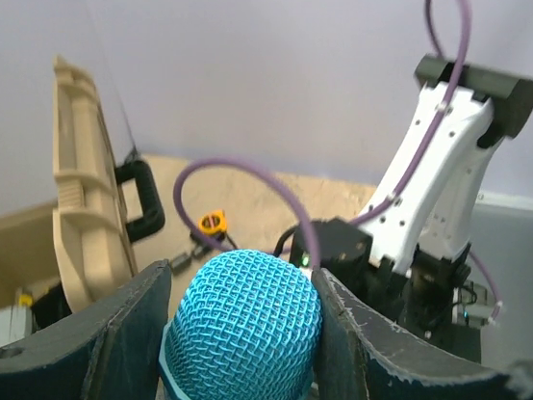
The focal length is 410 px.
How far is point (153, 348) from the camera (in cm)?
12.0
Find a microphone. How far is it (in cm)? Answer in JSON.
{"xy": [241, 333], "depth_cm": 10.5}
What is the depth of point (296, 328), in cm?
10.9
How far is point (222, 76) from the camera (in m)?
0.905
